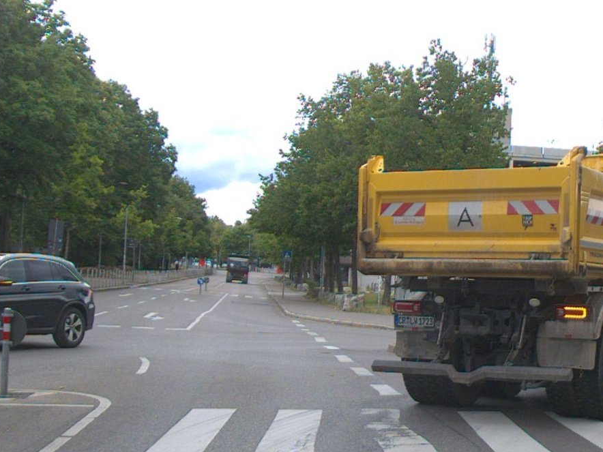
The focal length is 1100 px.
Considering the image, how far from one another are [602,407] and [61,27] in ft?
165

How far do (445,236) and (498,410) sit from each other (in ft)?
7.44

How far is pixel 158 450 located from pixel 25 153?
51.5 m

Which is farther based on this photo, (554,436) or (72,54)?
(72,54)

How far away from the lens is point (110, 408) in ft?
40.1

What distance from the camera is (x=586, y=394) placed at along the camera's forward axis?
1134cm

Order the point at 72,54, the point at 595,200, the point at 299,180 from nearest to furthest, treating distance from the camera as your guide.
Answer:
the point at 595,200 < the point at 72,54 < the point at 299,180

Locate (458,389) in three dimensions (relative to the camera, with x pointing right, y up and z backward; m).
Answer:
(1.79, -1.78, -12.44)

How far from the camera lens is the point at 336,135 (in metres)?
59.2

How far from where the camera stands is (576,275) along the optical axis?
10.7 metres

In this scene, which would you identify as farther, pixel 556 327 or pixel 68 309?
pixel 68 309

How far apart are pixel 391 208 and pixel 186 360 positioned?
7.95 metres

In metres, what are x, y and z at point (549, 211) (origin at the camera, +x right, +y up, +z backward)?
(2.47, 0.14, -10.80)

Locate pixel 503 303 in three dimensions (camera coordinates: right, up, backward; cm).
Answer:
(218, -80, -1180)

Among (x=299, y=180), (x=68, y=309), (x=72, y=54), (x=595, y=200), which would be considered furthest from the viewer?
(x=299, y=180)

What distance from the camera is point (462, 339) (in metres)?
12.2

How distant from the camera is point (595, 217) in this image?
11060 millimetres

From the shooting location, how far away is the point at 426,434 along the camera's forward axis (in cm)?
1067

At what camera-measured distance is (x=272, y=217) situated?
6062 centimetres

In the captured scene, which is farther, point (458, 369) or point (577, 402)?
point (458, 369)

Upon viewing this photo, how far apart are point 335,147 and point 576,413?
47.2m

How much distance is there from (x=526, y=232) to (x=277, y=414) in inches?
129

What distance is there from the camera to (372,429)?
10.8 metres
